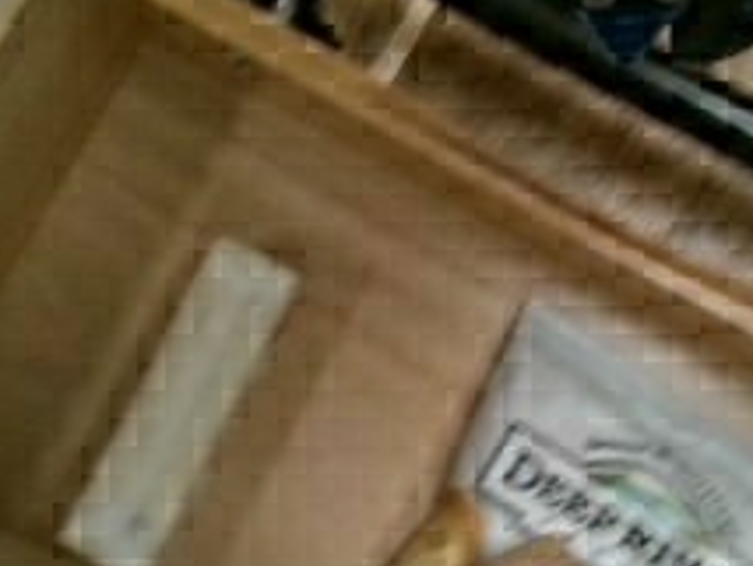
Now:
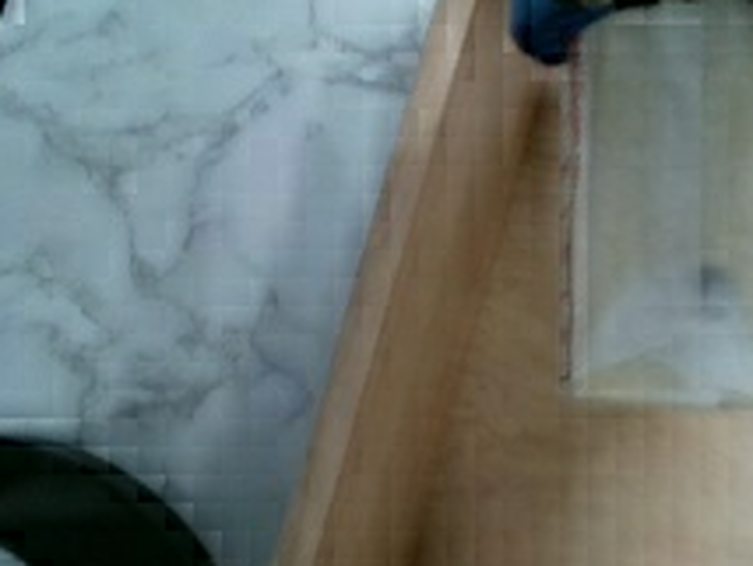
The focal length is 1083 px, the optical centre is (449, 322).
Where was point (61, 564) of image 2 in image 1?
out of view
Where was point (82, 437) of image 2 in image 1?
out of view
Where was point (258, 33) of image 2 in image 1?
out of view
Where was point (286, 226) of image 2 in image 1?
out of view
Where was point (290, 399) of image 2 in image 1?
out of view
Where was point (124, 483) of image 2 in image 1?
out of view
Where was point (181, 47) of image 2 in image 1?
out of view
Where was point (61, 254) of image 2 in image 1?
out of view
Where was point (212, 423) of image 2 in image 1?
out of view
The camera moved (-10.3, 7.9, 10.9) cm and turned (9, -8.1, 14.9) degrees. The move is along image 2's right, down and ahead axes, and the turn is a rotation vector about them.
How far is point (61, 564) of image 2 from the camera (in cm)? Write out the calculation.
Same point in image 1: out of view, so can't triangulate
Depth ≈ 32.8 cm
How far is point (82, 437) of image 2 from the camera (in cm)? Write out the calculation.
Same point in image 1: out of view, so can't triangulate
Depth ≈ 35.7 cm
